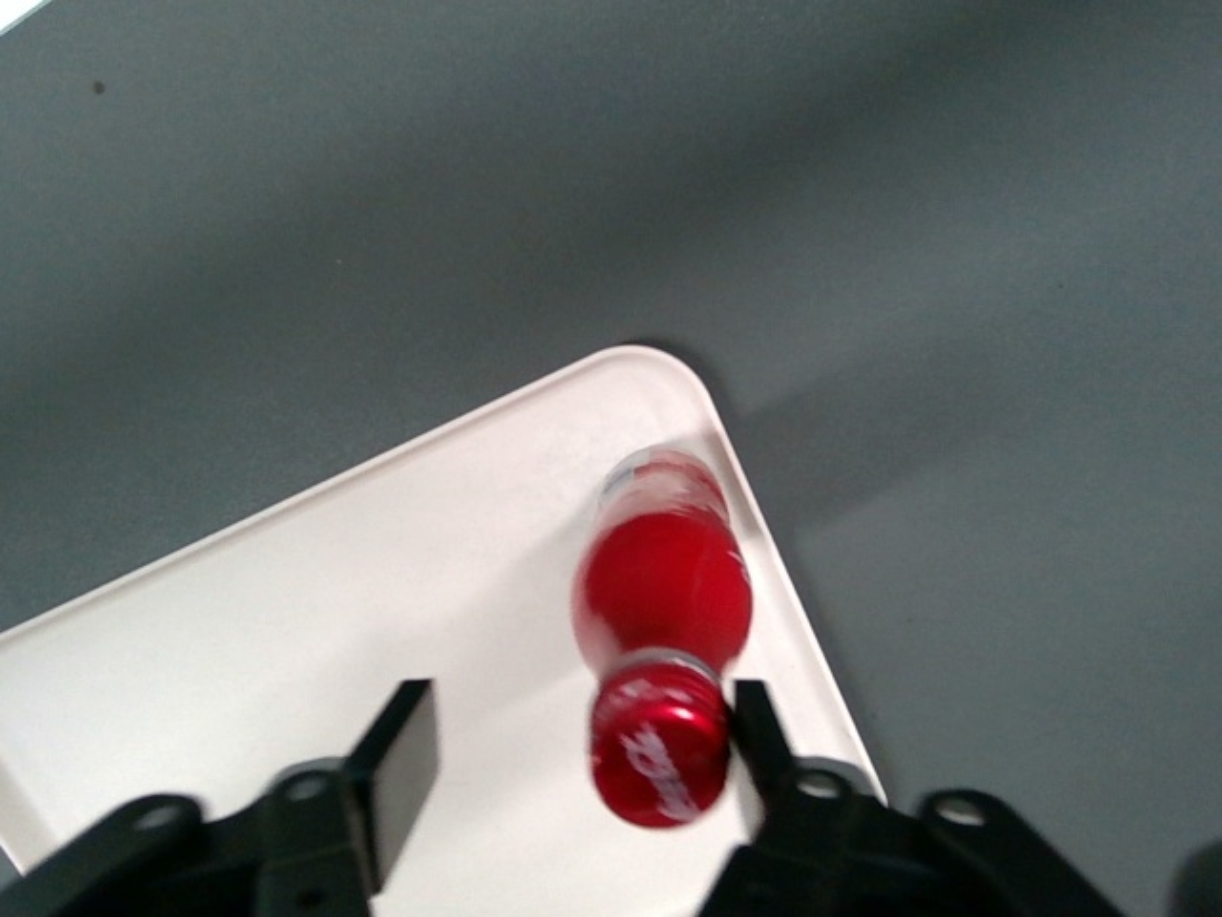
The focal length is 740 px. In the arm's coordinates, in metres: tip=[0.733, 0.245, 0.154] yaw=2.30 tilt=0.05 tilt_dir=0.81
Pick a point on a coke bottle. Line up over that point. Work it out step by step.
Coke bottle: pixel (663, 619)
Going straight down, the gripper lands at: (580, 655)
Gap right in the picture ≈ 0.019 m
Gap up in the picture ≈ 0.012 m
Picture right, in the arm's axes = (cos(yaw), sin(yaw)) = (cos(2.30), sin(2.30)) = (-0.666, 0.746)
Picture up, in the arm's axes = (-sin(yaw), cos(yaw)) = (-0.746, -0.666)
Move = gap right × picture right + gap up × picture up = 0.019 × (-0.666, 0.746) + 0.012 × (-0.746, -0.666) = (-0.022, 0.006) m
Goal = tip + move = (0.733, 0.245) + (-0.022, 0.006) = (0.711, 0.251) m
Length of the move = √((-0.022)² + 0.006²) = 0.023 m
Lined up already (within 0.02 m)? 0.023 ≥ 0.02, so no
